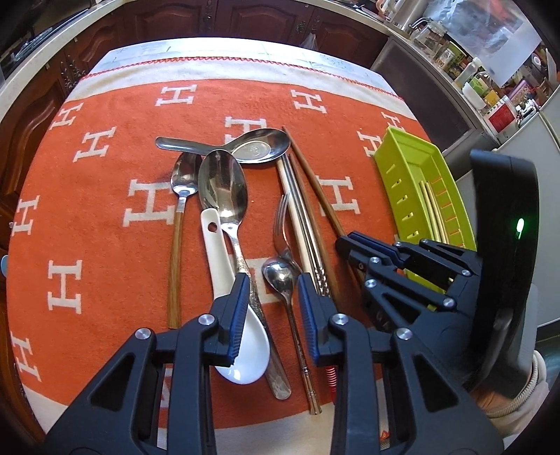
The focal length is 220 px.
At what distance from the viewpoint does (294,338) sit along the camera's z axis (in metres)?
0.147

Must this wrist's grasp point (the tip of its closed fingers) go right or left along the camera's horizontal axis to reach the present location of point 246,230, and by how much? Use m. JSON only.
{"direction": "left", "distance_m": 0.021}

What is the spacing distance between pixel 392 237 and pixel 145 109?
1.039ft

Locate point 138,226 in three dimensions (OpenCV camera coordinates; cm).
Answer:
(-10.9, 0.5, 15.0)

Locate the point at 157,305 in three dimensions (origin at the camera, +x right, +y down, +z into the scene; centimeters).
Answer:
(-8.5, 6.2, 13.2)

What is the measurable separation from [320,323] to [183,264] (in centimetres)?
11.4

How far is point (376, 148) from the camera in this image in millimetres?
262

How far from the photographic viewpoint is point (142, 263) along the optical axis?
14.0 cm

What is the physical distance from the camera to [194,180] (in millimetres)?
168

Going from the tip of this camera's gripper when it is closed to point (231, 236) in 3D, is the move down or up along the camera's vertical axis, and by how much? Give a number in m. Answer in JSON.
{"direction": "up", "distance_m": 0.022}

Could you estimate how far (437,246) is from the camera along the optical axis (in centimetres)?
13.7

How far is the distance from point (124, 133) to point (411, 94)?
930 mm

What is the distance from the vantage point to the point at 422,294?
94mm

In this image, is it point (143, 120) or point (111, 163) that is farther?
point (143, 120)

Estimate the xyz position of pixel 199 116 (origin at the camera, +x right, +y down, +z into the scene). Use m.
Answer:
(-0.082, -0.114, 0.207)

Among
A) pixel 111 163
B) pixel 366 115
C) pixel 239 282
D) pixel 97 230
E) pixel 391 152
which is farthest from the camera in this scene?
pixel 366 115

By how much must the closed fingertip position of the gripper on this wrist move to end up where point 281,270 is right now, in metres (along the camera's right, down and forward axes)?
(0.006, 0.004, 0.033)

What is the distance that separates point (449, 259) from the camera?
12.1cm

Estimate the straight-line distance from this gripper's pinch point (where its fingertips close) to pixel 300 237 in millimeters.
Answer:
54

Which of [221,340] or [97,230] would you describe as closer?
[221,340]

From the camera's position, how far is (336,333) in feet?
0.231

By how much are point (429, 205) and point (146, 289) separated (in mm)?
334

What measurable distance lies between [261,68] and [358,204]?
0.253 m

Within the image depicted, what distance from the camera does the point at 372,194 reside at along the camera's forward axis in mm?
225

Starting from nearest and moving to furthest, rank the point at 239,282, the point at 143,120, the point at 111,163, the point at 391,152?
the point at 239,282
the point at 111,163
the point at 143,120
the point at 391,152

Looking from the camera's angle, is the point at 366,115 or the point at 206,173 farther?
the point at 366,115

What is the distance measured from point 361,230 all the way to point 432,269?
87 millimetres
